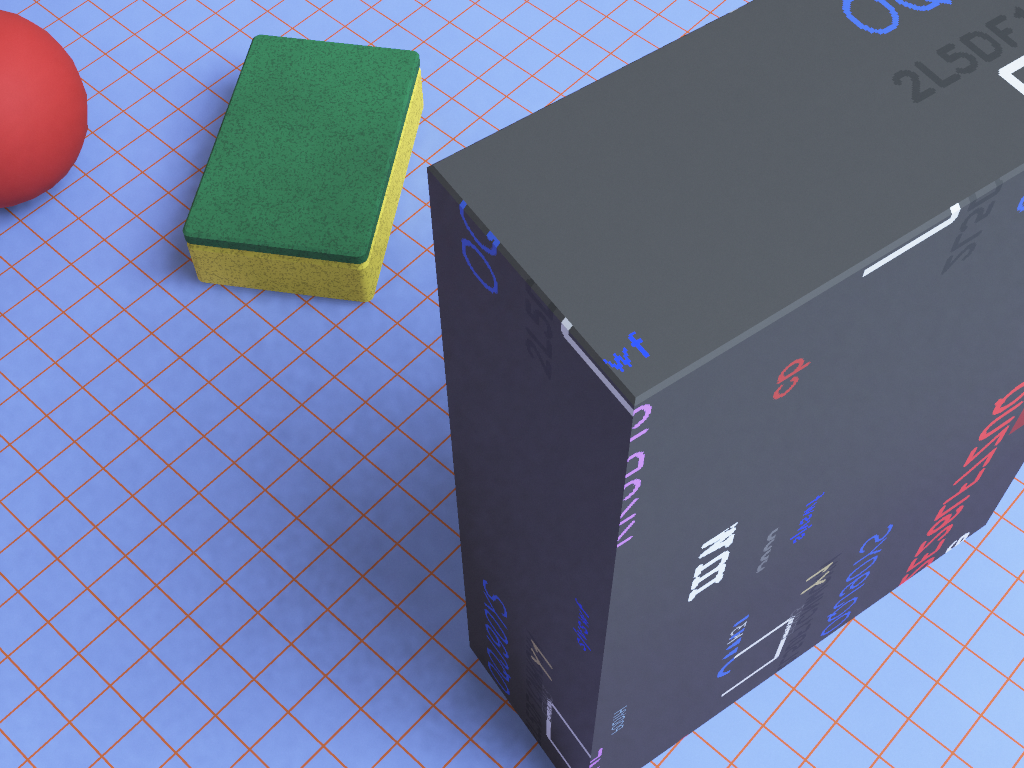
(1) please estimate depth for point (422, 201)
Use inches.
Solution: It's roughly 20.2 inches from the lens.
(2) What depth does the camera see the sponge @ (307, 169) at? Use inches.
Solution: Maybe 19.1 inches.
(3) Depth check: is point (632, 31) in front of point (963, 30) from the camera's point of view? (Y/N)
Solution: N.
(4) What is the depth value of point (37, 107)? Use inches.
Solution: 18.6 inches or so.
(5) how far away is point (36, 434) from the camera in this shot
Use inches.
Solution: It's 18.1 inches away.
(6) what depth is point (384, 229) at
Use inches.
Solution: The depth is 19.3 inches.
